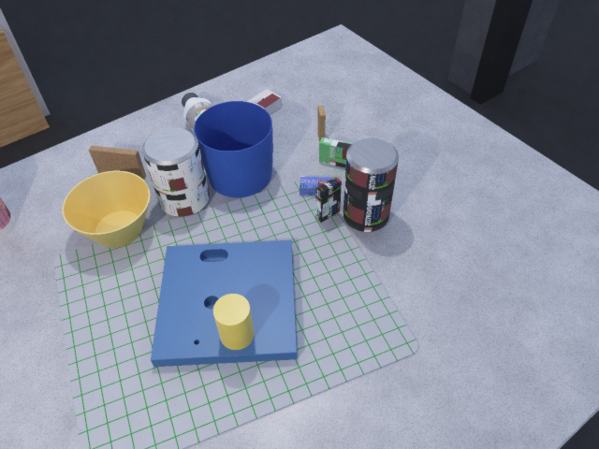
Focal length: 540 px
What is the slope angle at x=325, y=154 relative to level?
90°
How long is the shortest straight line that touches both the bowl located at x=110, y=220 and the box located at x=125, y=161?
0.045 meters
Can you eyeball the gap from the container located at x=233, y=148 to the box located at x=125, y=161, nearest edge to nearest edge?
0.093 meters
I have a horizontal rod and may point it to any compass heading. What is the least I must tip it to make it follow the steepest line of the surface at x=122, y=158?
89°
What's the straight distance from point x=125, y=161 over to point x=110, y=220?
0.095 meters
